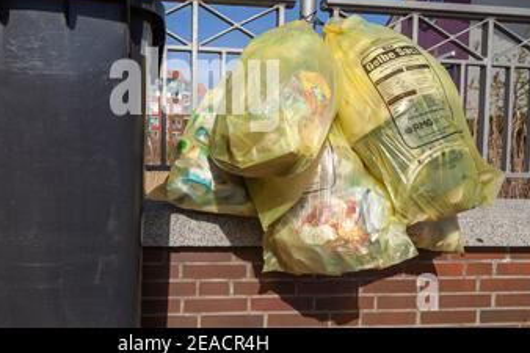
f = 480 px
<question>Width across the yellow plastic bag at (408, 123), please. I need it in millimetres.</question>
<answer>328 mm.</answer>
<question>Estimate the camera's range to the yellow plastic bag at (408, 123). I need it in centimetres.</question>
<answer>135.3 cm.</answer>
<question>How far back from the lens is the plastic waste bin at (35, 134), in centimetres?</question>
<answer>114.4 cm.</answer>
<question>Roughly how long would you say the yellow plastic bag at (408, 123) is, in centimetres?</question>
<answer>64.1 cm.</answer>
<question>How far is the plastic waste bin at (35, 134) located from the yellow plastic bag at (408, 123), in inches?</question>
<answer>39.2 in.</answer>
